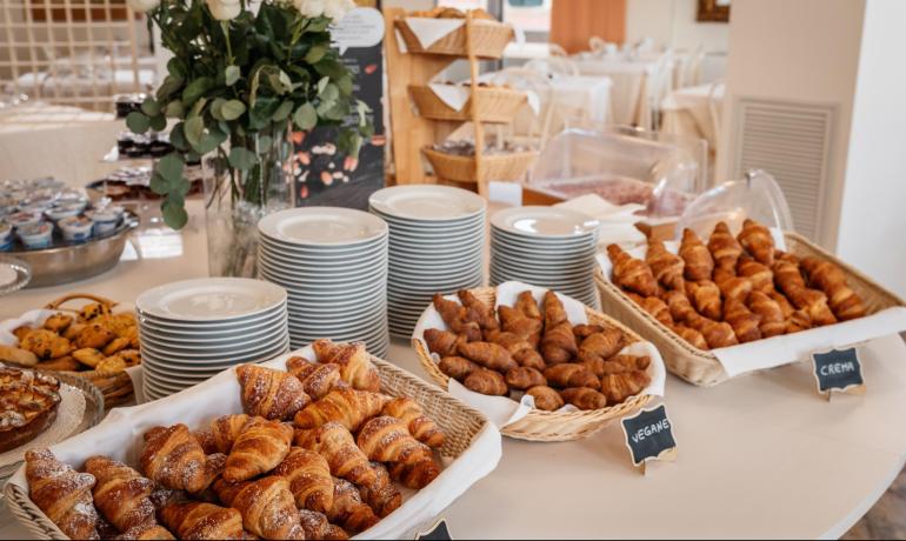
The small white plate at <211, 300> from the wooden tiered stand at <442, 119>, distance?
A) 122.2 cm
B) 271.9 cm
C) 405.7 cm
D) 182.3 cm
D
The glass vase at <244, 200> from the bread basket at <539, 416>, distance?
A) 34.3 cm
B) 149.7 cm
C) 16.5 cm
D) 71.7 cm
D
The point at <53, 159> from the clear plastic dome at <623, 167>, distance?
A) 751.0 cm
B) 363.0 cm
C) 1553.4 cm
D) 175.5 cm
D
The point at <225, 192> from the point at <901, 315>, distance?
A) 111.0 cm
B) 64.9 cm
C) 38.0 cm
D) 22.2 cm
A
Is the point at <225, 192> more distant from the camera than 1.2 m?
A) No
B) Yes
B
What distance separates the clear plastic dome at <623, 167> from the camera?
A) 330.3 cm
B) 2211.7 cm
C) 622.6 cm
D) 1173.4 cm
A
